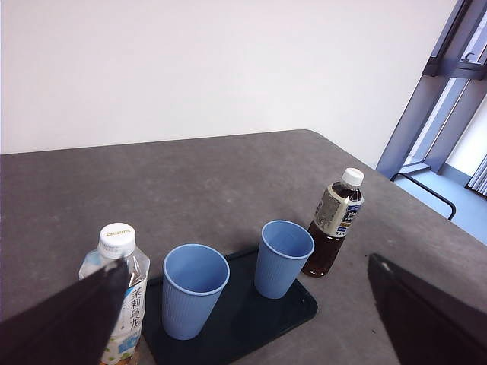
**Question:** In the left-right direction, how far is the tray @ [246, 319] from the fingers? [centimetres]
**Answer:** left by 0.5

**Question:** How much further along its pointing direction must the tool tip go to reach the level of the tray? [centimetres] Digits only.
**Answer:** 30.5

**Question:** Per the end effector's camera, does it need to go up or down to point at the tray?
**Answer:** down

